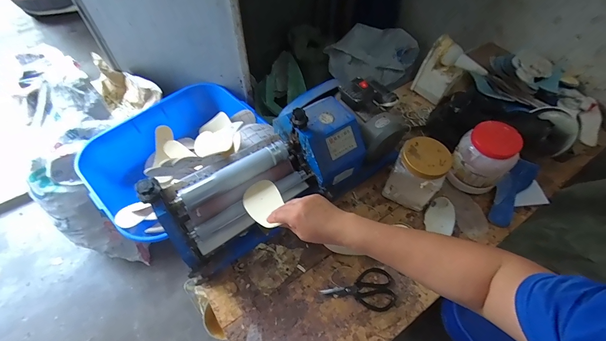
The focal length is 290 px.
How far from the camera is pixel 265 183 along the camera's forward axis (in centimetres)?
69.5

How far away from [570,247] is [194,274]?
132.9cm

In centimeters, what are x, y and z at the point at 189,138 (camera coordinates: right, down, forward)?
(-48.7, -13.5, 125.8)

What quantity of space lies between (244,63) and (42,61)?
180.2 centimetres

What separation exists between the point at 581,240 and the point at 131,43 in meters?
1.923

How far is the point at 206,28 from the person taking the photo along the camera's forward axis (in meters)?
1.031

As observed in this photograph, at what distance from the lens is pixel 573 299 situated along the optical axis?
25.8 cm

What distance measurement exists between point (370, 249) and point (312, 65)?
1.423 metres

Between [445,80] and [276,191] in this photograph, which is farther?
[445,80]

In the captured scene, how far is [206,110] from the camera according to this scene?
4.123 feet

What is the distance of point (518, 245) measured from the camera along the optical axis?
122.6 centimetres

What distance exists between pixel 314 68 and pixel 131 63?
0.916 meters

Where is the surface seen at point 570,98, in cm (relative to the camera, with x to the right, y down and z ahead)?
(94.2, -25.5, 103.5)

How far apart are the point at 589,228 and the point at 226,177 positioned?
1.343m

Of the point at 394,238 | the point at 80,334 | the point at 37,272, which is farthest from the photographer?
the point at 37,272

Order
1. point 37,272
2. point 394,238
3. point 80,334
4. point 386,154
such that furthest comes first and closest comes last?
point 37,272, point 80,334, point 386,154, point 394,238

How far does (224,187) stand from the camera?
0.663 meters

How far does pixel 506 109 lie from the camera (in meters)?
0.963

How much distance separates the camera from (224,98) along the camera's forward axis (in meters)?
1.197

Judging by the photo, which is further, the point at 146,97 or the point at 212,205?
the point at 146,97

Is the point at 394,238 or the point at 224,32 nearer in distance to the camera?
the point at 394,238

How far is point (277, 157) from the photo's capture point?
695mm

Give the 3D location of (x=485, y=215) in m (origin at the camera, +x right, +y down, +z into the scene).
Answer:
(0.517, 0.126, 0.830)
